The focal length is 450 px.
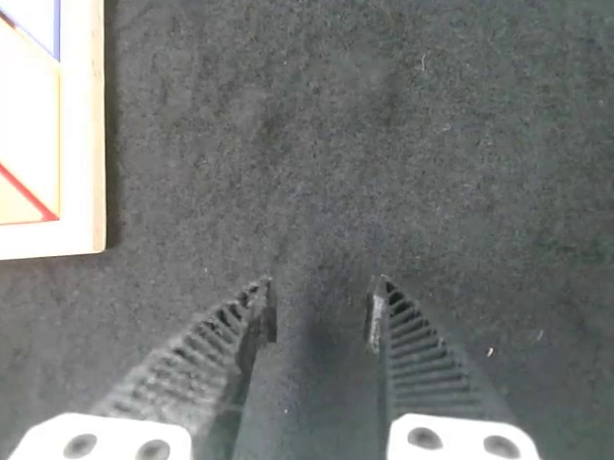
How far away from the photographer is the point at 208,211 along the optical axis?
0.522 feet

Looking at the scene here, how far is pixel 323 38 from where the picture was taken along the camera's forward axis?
158 millimetres

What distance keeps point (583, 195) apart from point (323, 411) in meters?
0.11

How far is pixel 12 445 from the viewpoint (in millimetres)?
161

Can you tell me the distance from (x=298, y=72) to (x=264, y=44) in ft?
0.05

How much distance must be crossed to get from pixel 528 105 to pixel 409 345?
9.9 cm

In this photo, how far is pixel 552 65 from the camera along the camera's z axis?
15.2cm

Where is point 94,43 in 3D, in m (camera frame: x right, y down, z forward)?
(-0.075, -0.065, 0.156)

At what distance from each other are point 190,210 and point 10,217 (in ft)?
0.20

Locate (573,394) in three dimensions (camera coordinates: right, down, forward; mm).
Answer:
(86, 53, 146)

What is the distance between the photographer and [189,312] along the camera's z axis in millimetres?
158

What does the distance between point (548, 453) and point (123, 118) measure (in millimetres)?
184

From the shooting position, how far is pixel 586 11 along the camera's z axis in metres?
0.15

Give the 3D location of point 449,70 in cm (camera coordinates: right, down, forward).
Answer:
(4.9, -5.5, 15.5)

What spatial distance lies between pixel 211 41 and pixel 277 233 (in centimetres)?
7.3

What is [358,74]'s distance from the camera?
15.7cm

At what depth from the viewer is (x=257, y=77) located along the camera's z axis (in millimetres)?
159

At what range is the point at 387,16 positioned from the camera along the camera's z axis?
15.6cm
